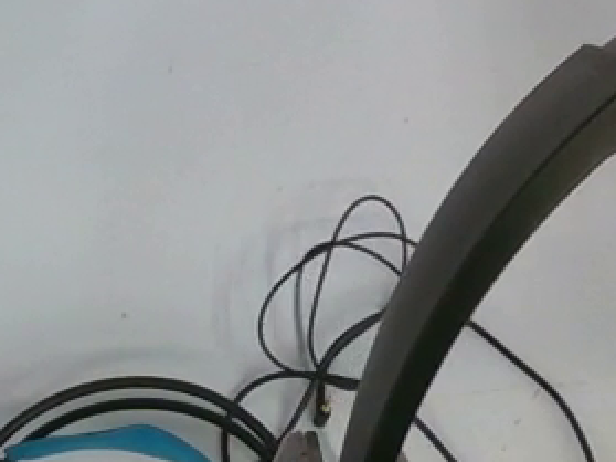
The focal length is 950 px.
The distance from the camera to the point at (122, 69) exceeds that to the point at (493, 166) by 516 mm.
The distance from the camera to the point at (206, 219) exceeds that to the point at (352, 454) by 456 mm.
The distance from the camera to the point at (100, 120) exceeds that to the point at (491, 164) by 500 mm.
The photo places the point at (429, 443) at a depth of 485 mm.
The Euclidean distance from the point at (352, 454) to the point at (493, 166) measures 35 mm.
